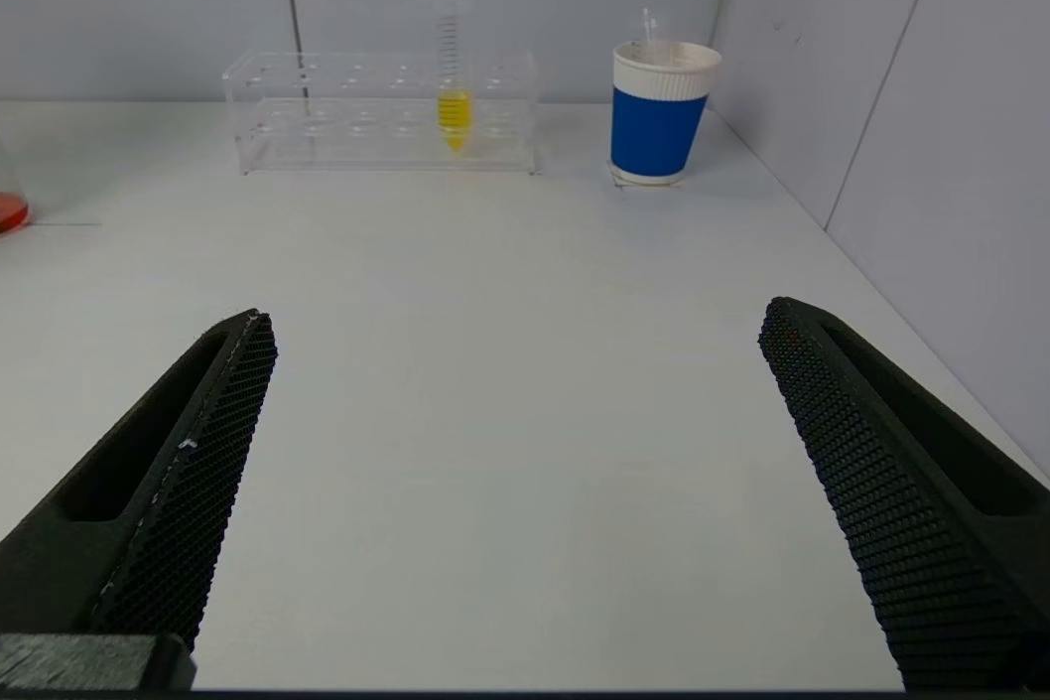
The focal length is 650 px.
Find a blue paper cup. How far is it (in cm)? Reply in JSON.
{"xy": [664, 70], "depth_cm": 44.1}
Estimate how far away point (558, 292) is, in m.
0.385
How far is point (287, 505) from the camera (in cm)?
26.1
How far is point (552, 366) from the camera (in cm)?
33.2
